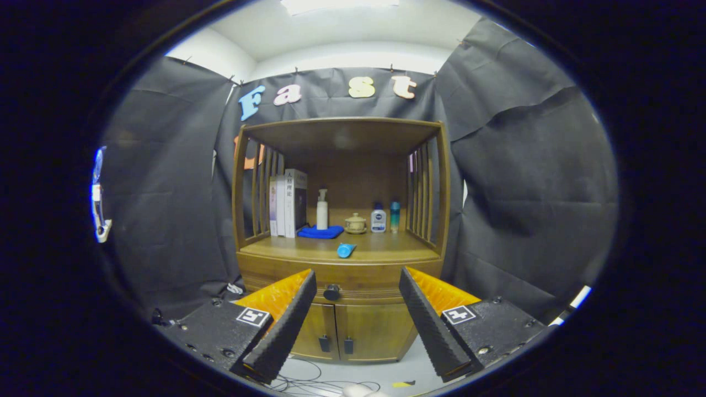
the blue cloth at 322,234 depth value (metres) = 0.602
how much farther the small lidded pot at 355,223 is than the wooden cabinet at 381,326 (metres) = 0.292
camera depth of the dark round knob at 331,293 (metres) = 0.340
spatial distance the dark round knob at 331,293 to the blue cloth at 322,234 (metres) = 0.289
